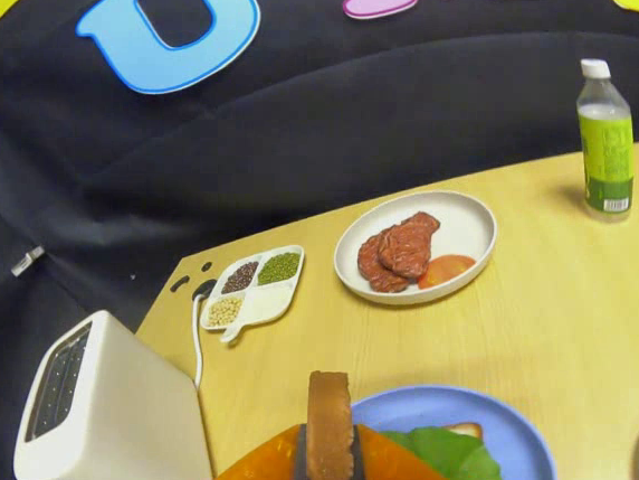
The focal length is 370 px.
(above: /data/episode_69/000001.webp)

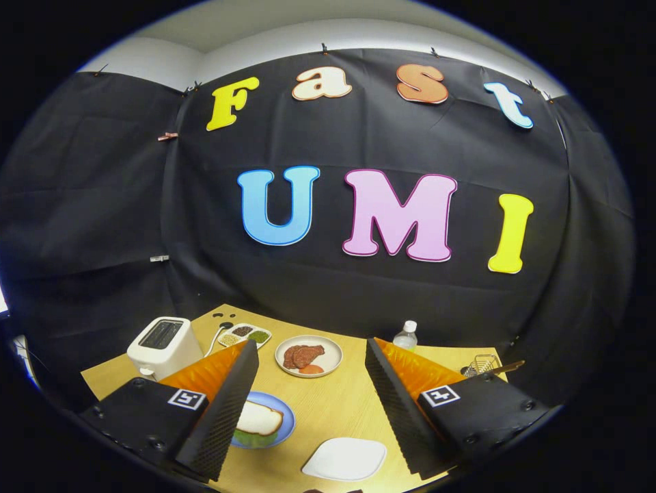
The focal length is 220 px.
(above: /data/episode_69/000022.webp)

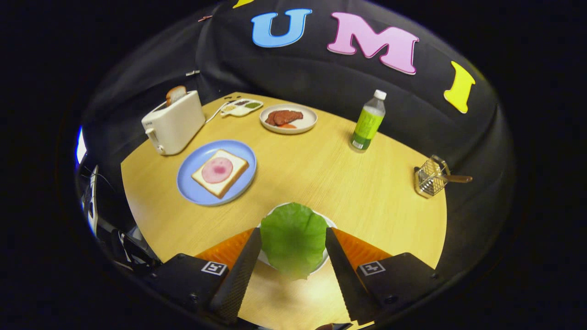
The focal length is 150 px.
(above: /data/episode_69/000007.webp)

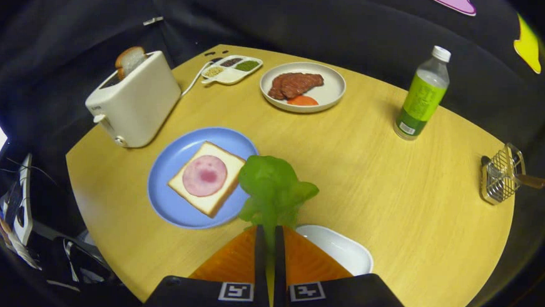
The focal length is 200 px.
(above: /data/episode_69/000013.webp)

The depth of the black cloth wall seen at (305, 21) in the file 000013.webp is 20.4 in.
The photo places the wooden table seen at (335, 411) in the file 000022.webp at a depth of 15.3 in.
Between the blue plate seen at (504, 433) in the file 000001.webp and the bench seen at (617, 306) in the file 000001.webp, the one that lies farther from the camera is the bench.
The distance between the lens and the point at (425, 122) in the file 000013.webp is 11.9 in.
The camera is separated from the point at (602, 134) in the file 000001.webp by 11.1 in.
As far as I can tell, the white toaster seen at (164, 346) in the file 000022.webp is 14.5 in from the camera.
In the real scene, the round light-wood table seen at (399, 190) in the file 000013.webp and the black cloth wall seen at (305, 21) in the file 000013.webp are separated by 23.8 in, point to point.
